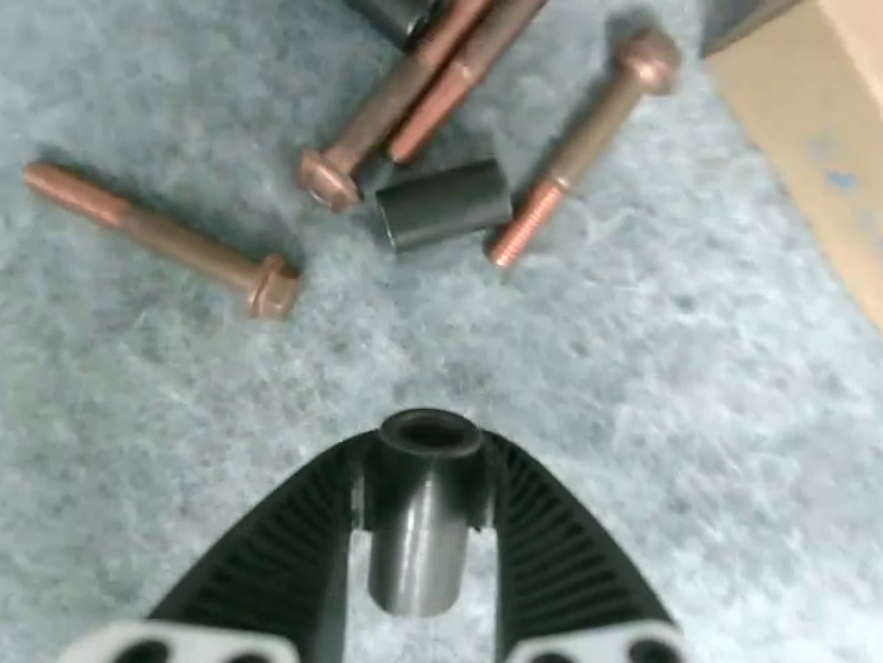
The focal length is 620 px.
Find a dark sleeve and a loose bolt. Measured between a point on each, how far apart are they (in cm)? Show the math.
Dark sleeve: pixel (417, 554), depth: about 11.4 cm
Loose bolt: pixel (167, 235), depth: about 16.2 cm
Gap in the image plane: about 9.4 cm
Depth gap = 16.2 - 11.4 = 4.8 cm
Total distance = sqrt(gap in the image plane^2 + depth gap^2) = sqrt(9.4^2 + 4.8^2) = 10.6 cm
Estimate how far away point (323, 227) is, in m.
0.174
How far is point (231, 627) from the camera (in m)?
0.077
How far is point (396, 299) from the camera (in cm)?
17.9
